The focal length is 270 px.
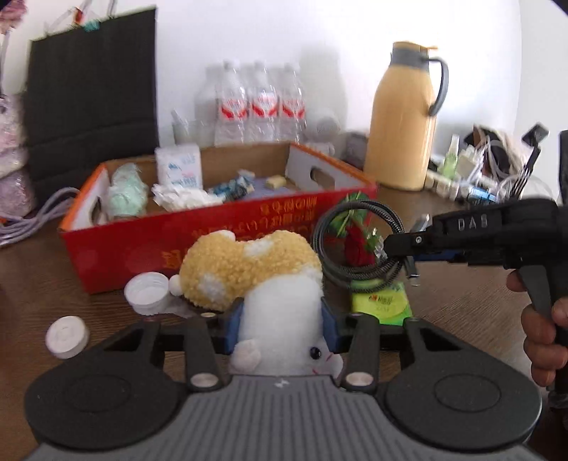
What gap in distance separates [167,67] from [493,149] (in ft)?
3.201

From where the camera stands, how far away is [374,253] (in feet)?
0.761

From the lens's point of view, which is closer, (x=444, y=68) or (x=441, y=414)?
(x=441, y=414)

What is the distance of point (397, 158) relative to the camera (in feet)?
1.537

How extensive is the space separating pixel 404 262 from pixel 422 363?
0.431 feet

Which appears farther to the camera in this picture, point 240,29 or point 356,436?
point 240,29

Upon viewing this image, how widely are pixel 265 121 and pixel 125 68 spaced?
0.288 meters

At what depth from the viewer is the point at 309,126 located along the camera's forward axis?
0.531m

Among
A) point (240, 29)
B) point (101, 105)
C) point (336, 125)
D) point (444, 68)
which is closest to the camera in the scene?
point (101, 105)

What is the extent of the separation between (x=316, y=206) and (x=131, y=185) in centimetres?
24.0

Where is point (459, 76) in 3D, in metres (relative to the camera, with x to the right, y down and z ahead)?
(0.634, -0.580, 0.665)

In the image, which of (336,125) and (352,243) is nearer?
(352,243)

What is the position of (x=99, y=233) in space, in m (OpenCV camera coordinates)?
(-0.147, -0.004, 0.176)

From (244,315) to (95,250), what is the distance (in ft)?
0.497

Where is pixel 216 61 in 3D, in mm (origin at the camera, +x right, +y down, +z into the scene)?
(-133, -352, 432)

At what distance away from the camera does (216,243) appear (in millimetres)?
158

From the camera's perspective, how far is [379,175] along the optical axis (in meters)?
0.503

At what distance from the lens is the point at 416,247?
0.535 ft

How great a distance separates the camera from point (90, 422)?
3.5 centimetres

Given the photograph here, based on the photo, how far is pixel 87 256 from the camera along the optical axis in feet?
0.587

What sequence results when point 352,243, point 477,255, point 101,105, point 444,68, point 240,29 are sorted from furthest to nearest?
point 240,29 > point 444,68 > point 101,105 > point 352,243 > point 477,255

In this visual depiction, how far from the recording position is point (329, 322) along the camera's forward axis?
0.357 feet

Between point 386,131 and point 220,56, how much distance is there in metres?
0.361
